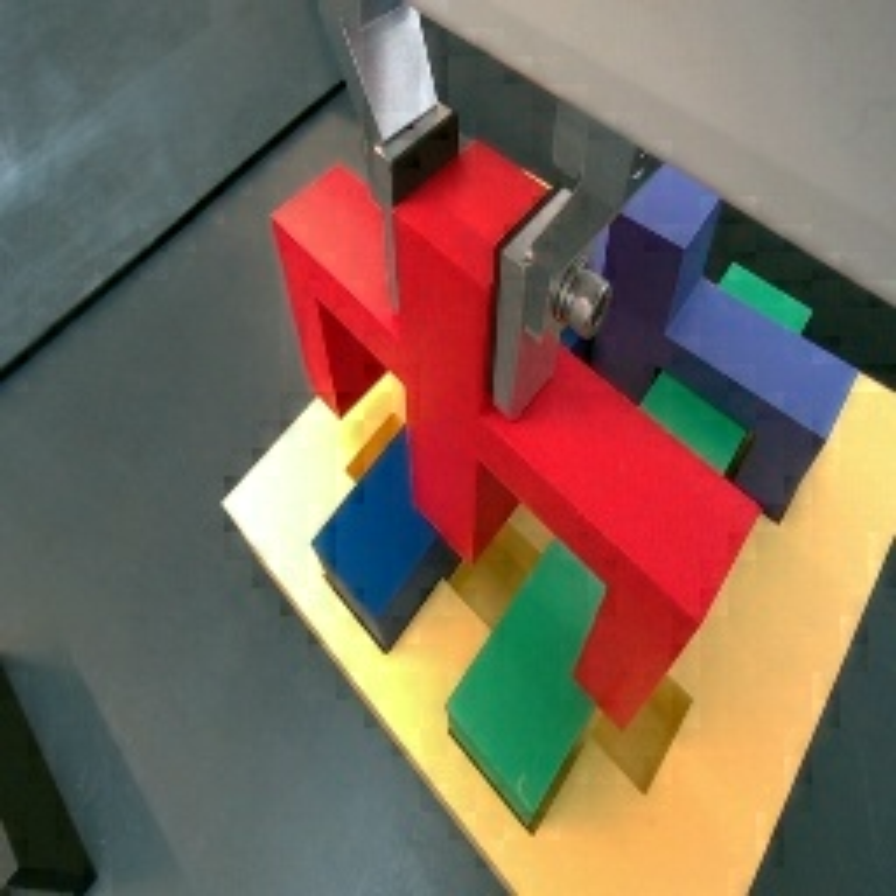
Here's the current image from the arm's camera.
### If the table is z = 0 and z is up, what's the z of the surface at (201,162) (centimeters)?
1.9cm

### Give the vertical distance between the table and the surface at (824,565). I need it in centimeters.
5.4cm

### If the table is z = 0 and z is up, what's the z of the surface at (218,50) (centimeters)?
5.1cm

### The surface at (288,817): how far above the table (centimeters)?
0.0cm

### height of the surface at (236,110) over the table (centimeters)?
2.6cm

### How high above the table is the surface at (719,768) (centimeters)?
5.4cm

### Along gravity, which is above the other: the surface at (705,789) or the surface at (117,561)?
the surface at (705,789)

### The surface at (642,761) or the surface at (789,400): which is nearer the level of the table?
the surface at (642,761)

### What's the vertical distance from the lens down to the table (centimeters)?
26.8cm

